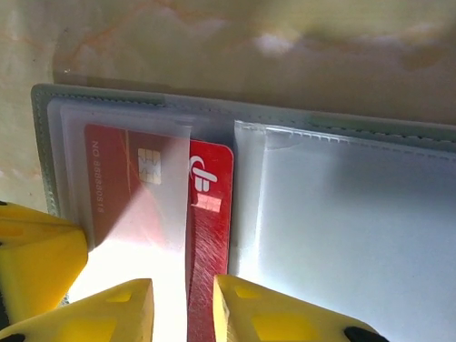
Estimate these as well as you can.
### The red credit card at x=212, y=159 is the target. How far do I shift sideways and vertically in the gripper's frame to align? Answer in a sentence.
It's 8 millimetres right and 29 millimetres up in the gripper's frame.

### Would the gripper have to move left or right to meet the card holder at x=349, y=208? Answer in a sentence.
Aligning the TCP with the card holder at x=349, y=208 requires a shift to the right.

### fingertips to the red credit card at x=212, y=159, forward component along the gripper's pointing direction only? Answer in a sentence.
Measured along the approach axis, the fingertips are short of the red credit card at x=212, y=159 by 21 millimetres.

